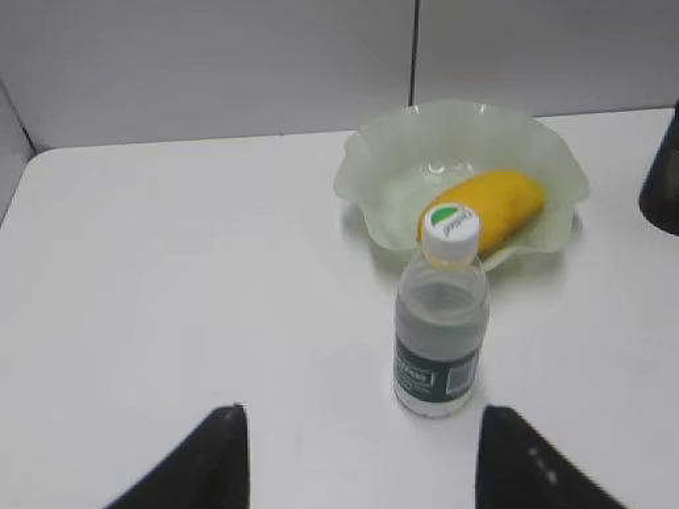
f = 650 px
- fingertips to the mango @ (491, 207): 43.9 centimeters
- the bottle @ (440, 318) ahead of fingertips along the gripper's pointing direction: 24.5 centimeters
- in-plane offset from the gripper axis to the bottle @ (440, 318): right 5.0 centimeters, down 8.0 centimeters
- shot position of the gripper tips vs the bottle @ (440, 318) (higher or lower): lower
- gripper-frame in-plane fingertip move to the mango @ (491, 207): right 11.3 centimeters, down 5.9 centimeters
